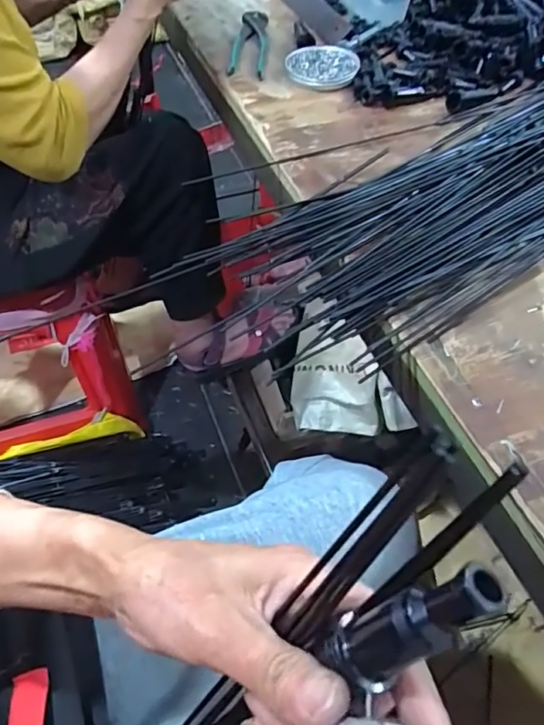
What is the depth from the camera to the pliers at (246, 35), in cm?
70.2
